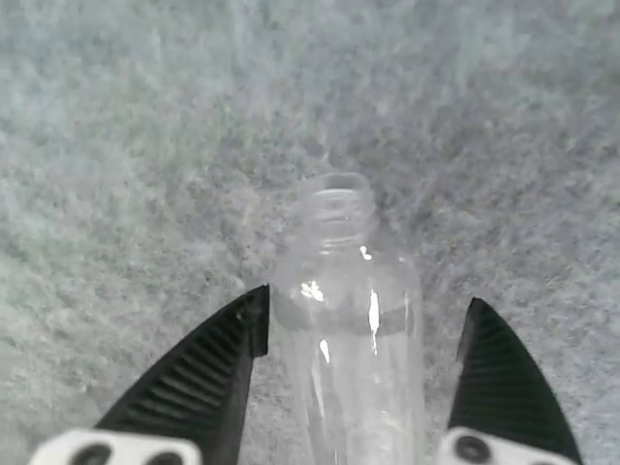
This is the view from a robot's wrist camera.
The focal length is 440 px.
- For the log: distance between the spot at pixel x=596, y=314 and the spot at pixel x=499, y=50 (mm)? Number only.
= 92
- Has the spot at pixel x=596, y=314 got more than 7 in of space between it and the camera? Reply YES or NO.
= NO
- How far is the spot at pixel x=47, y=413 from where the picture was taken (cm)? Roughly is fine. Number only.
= 19
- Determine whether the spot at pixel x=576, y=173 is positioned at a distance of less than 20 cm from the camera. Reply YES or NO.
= YES
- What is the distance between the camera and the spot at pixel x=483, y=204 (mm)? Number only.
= 130
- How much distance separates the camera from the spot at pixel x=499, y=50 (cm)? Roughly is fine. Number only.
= 11
